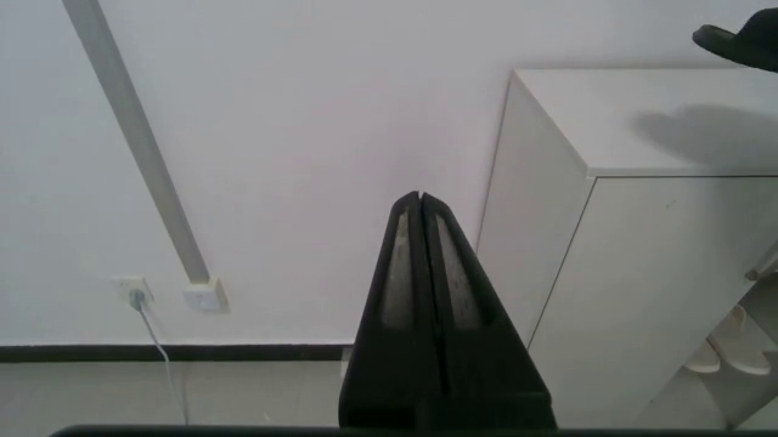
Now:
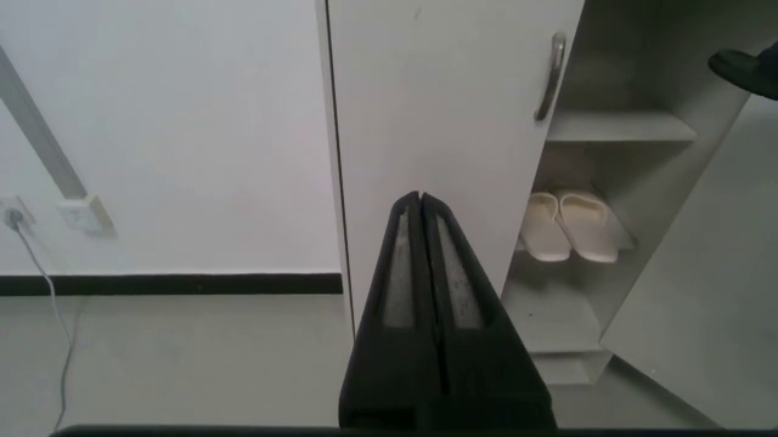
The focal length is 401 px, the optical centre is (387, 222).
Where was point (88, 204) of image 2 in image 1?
[213, 289]
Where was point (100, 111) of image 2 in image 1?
[243, 211]
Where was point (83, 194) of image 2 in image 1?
[206, 278]
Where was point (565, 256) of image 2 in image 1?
[716, 368]
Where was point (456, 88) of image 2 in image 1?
[692, 268]
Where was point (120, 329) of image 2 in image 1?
[231, 399]
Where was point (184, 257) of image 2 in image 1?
[293, 330]
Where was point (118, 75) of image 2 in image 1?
[269, 182]
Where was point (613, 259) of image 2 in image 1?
[766, 372]
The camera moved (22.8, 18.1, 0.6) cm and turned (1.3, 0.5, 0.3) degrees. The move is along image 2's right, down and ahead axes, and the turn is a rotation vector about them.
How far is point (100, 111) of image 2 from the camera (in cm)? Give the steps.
In image 1: (243, 211)
Lens distortion: small
Corrected for the turn = (243, 211) rotated by (-1.3, -0.5, -0.3) degrees = (239, 221)
Shift in x = 239 - 100 = 139 px
Pixels from centre = 239 - 387 = -148 px
Depth = (focal length * move right - pixels from centre * move ahead) / shift = (401 * 22.8 - (-148) * 0.6) / 139 = (9142.8 - (-88.8)) / 139 = 9231.6 / 139 = 66.4 cm
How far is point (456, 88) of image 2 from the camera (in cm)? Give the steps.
In image 1: (692, 268)
Lens distortion: small
Corrected for the turn = (692, 268) rotated by (-1.3, -0.5, -0.3) degrees = (688, 275)
Shift in x = 688 - 456 = 232 px
Pixels from centre = 688 - 387 = 301 px
Depth = (focal length * move right - pixels from centre * move ahead) / shift = (401 * 22.8 - 301 * 0.6) / 232 = (9142.8 - 180.6) / 232 = 8962.2 / 232 = 38.6 cm
